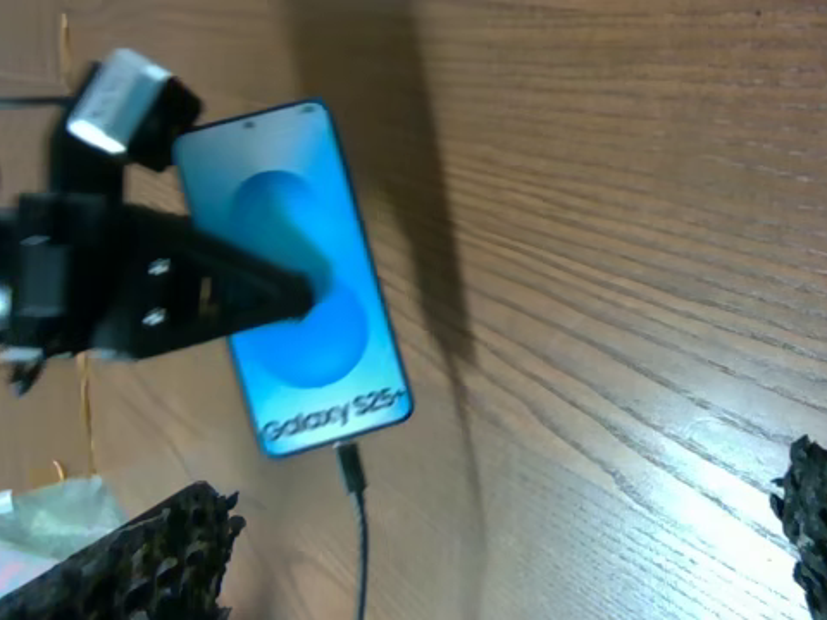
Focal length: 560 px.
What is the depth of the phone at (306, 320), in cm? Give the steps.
True span ≈ 15.5 cm
Opposite edges: (246, 115), (341, 437)
Span in pixels = √((341 − 246)² + (437 − 115)²) = 336 px
Distance from the camera = focal length × true span ÷ span in pixels = 560 × 15.5 ÷ 336 = 25.8 cm
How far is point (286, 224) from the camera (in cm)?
25.7
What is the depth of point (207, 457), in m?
0.553
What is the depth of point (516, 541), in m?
0.280
